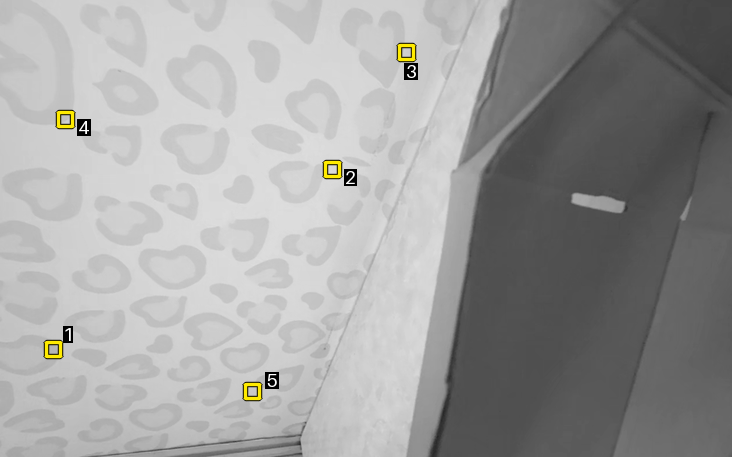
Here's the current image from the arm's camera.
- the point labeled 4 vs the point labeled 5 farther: point labeled 5
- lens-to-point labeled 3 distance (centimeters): 46.0
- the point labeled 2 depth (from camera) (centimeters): 51.9
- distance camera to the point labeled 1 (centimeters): 57.5
